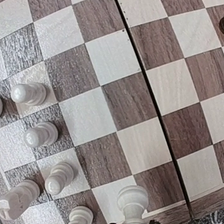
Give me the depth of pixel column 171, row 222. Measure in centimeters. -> 13.8 cm
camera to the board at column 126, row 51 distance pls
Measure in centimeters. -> 13.7 cm
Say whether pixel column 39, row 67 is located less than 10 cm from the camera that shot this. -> No
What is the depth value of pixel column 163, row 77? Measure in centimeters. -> 13.6 cm
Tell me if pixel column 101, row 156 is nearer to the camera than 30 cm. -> Yes
